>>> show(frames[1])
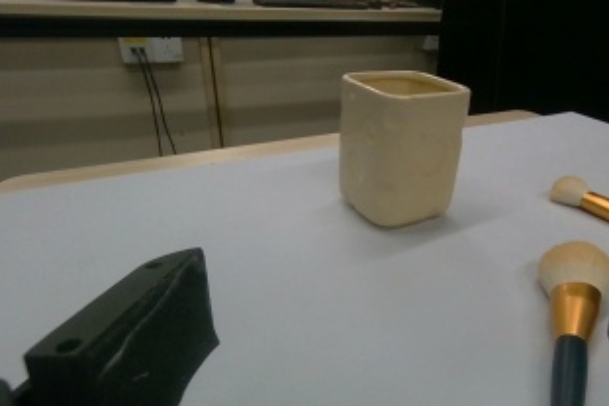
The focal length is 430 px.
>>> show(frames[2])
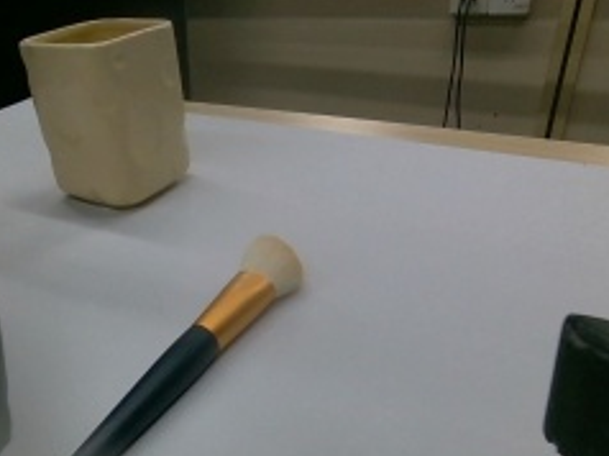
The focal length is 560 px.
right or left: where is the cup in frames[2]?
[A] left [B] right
A
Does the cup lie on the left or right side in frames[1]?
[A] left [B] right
B
